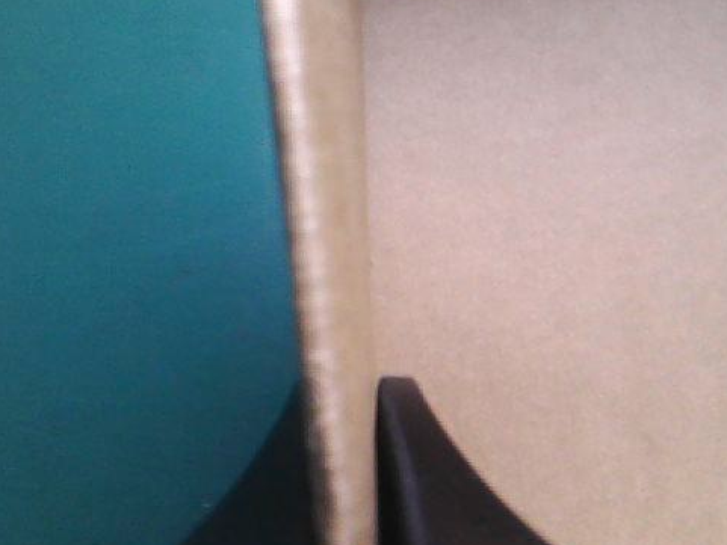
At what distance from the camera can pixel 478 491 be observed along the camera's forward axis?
8.5cm

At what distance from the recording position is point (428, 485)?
86 mm

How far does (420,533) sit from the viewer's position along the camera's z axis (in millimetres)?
76

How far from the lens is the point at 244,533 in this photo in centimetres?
7.6

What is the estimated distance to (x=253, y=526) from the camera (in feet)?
0.26

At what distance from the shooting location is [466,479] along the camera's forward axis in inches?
3.44
